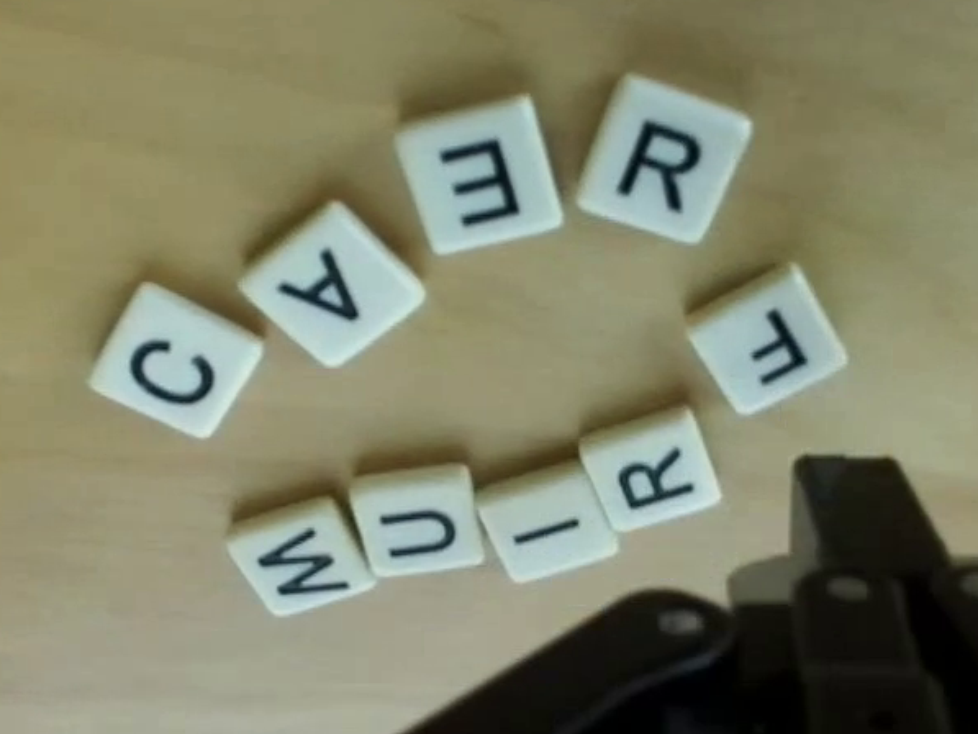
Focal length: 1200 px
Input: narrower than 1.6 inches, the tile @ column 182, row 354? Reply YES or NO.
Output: YES.
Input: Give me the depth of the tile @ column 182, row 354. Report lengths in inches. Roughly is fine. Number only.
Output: 7
